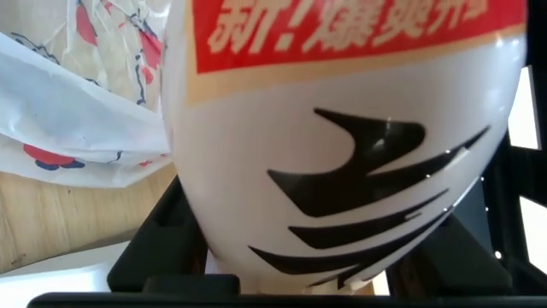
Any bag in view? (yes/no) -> yes
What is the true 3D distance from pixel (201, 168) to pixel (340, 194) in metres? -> 0.030 m
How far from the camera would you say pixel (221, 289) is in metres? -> 0.063 m
